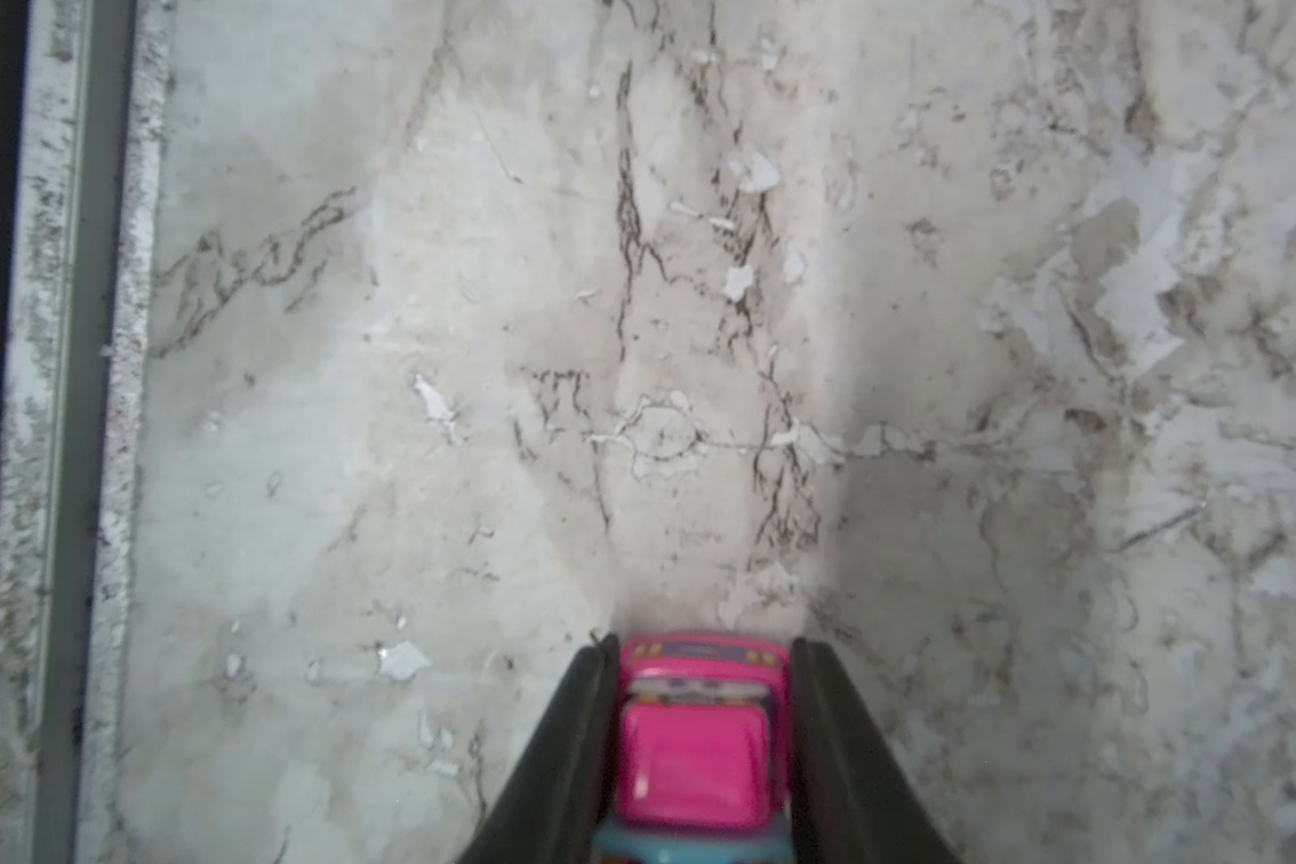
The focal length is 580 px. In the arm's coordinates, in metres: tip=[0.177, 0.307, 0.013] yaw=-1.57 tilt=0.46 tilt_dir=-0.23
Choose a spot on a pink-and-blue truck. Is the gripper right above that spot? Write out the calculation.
Pink-and-blue truck: at (693, 737)
Where the gripper would land: (691, 685)
Gap right in the image ≈ -0.002 m
Gap up in the image ≈ 0.005 m (measured in the arm's xy plane; from this camera angle, the point appears below the landing spot)
Image right, in the arm's axes = (cos(yaw), sin(yaw)) = (cos(-1.57), sin(-1.57)) = (0.001, -1.000)
Image up, in the arm's axes = (-sin(yaw), cos(yaw)) = (1.000, 0.001)
Move = gap right * image right + gap up * image up = -0.002 * (0.001, -1.000) + 0.005 * (1.000, 0.001) = (0.005, 0.002) m
Target = tip + move = (0.177, 0.307) + (0.005, 0.002) = (0.182, 0.309) m
Distance to move = sqrt(0.005^2 + 0.002^2) = 0.005 m
Lined up (within 0.02 m)? 0.005 < 0.02, so yes
